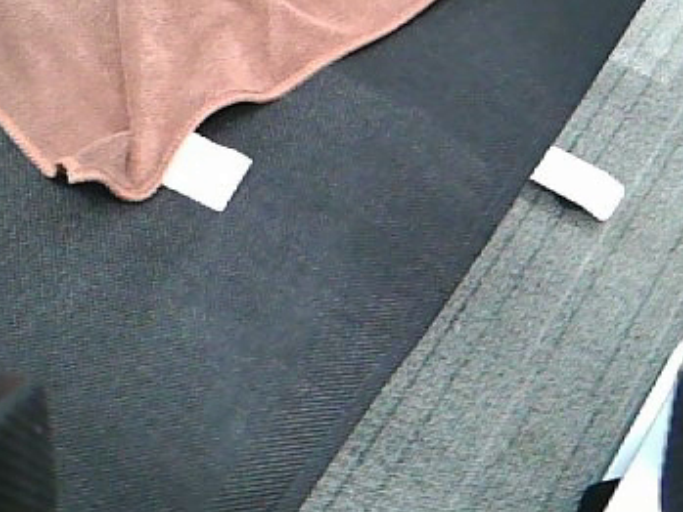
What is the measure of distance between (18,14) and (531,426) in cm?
80.9

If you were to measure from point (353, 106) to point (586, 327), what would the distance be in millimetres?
801

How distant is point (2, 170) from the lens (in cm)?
42.7

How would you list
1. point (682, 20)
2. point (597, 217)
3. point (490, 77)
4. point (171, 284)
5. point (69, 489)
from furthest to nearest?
point (682, 20), point (597, 217), point (490, 77), point (171, 284), point (69, 489)

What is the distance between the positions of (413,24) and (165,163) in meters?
0.14

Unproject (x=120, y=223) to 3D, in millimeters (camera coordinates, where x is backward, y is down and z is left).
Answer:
(-414, -14, 94)

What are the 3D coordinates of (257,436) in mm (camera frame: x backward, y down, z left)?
(-372, 68, 32)

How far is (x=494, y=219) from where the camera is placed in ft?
1.40

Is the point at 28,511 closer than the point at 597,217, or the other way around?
the point at 28,511

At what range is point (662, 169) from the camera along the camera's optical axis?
4.251ft

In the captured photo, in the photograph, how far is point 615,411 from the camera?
112.5 centimetres

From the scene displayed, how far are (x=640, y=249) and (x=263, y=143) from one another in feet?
2.96

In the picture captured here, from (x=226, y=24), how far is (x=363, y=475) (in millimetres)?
717

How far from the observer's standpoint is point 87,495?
0.36 m

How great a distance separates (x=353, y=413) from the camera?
0.38m

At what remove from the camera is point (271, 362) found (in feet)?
1.26

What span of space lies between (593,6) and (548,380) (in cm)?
72.4

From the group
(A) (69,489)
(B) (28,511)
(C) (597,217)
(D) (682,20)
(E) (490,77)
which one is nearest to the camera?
(B) (28,511)

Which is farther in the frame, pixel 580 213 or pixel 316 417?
pixel 580 213

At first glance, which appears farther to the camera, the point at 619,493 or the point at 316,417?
the point at 619,493

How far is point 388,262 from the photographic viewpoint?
1.339ft

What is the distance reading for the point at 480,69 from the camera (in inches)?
18.06

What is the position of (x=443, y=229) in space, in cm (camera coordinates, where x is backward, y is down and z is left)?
(-41.8, -1.2, -4.4)
